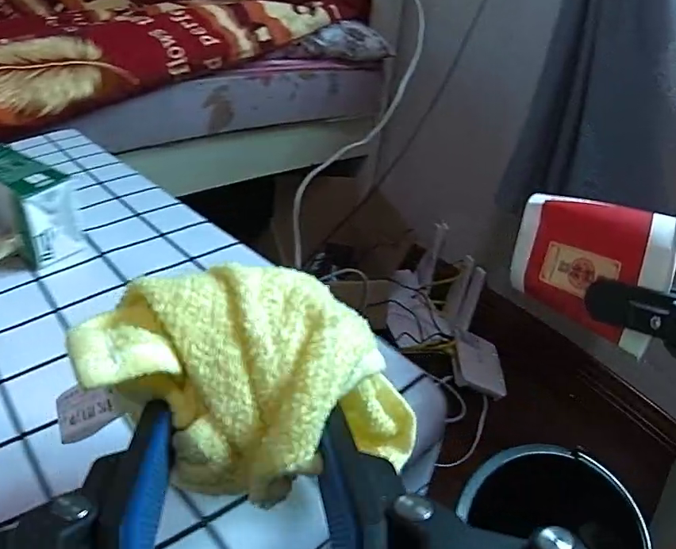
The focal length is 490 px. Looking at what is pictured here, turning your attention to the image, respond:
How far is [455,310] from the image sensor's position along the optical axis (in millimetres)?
964

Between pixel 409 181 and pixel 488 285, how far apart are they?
0.963 feet

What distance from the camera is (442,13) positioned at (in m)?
0.903

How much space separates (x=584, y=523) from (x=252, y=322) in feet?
1.774

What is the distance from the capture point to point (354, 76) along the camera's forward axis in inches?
36.35

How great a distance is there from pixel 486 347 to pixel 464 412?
165 mm

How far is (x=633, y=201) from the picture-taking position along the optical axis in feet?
2.006

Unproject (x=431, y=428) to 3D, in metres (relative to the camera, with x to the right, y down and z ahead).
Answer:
(0.047, 0.072, 0.223)

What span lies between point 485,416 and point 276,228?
583 mm

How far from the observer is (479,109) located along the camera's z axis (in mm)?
925

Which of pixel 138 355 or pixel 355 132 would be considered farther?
pixel 355 132

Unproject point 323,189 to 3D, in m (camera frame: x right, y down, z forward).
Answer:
(-0.030, -0.188, 1.065)

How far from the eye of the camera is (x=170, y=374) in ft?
0.348

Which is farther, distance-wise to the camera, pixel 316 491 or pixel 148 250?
pixel 148 250

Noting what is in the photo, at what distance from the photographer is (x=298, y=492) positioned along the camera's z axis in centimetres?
17.5

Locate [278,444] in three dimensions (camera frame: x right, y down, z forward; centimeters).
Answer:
(-1.2, 3.7, 10.2)

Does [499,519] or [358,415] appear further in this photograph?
[499,519]

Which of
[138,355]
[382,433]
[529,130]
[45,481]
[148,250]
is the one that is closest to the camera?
[138,355]

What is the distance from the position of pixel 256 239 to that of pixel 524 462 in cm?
77.1

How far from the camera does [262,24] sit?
74.4 cm

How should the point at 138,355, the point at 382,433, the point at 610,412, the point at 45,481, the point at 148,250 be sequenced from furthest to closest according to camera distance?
the point at 610,412 → the point at 148,250 → the point at 45,481 → the point at 382,433 → the point at 138,355

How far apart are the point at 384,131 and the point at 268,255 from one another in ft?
1.321

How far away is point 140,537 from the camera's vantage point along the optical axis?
7.0 centimetres
